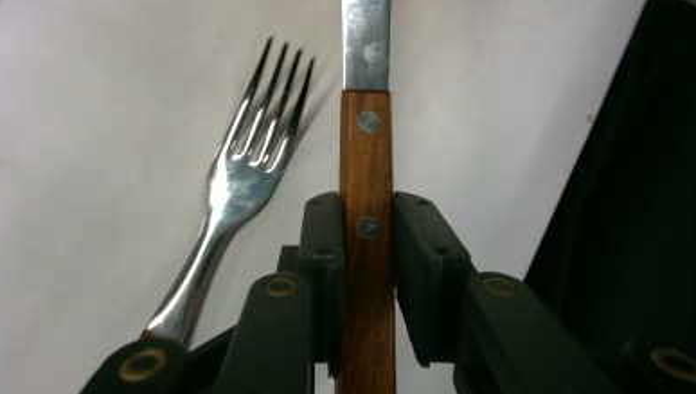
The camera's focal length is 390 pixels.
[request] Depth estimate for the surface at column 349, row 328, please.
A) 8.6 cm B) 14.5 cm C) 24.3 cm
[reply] A)
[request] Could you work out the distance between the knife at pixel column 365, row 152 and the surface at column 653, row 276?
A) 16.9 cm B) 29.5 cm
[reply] A)
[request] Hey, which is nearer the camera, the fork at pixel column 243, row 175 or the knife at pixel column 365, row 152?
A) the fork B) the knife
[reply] B)
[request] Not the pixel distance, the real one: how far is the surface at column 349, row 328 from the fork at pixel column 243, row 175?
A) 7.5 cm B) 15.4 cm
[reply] A)
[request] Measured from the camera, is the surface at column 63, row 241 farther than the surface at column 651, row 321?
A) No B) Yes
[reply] A)
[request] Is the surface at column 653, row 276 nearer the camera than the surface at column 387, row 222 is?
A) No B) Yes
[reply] A)
